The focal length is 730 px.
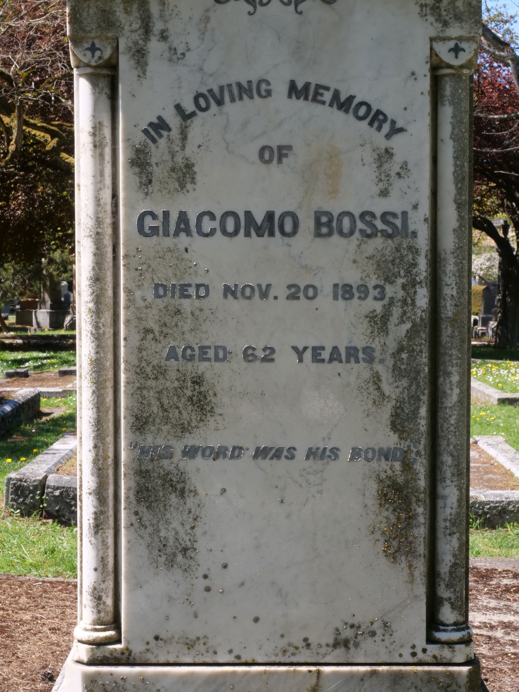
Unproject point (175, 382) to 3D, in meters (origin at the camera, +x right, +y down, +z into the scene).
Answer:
(-0.29, 0.13, 2.51)

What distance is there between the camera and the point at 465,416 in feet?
8.44

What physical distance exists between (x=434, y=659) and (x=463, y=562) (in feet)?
1.12

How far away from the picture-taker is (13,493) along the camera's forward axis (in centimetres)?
538

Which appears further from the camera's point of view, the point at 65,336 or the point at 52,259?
the point at 52,259

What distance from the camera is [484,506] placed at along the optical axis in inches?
204

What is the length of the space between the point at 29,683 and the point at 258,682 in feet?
3.72

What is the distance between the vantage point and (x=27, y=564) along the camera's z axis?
4.40 meters

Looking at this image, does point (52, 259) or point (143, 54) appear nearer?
point (143, 54)

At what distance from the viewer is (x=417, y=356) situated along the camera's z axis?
8.25 ft

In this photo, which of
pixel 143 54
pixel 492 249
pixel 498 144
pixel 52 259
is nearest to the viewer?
pixel 143 54

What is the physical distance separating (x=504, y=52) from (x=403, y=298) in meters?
9.46

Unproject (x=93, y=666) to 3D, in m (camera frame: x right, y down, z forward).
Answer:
(-0.57, 1.09, 2.47)

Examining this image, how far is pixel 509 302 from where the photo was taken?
19000mm

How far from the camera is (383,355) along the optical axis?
251cm

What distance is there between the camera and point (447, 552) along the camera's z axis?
8.38ft

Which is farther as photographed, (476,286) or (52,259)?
(476,286)

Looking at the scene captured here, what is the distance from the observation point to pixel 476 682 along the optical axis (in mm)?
2488

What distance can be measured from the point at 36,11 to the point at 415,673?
12.9 metres

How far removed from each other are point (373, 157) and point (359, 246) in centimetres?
31

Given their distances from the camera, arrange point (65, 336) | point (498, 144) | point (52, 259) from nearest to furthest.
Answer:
point (498, 144) → point (65, 336) → point (52, 259)

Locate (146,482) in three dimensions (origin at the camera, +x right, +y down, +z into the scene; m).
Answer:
(-0.39, 0.47, 2.51)

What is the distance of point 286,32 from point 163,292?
990mm
